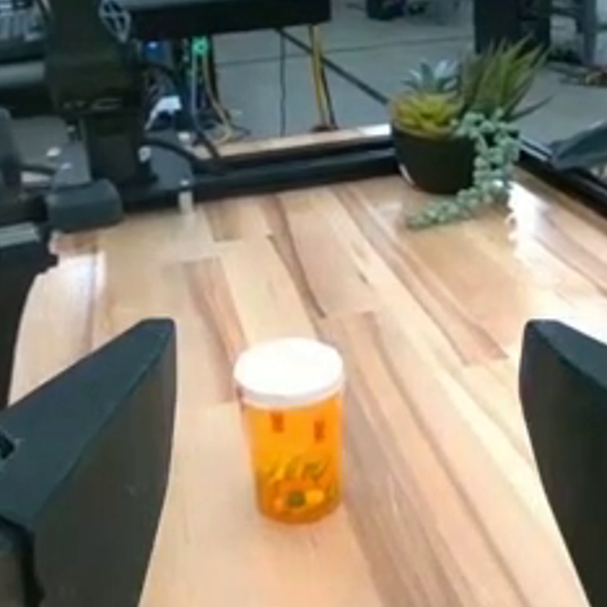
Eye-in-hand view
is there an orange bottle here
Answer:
yes
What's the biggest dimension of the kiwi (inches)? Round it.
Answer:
not visible
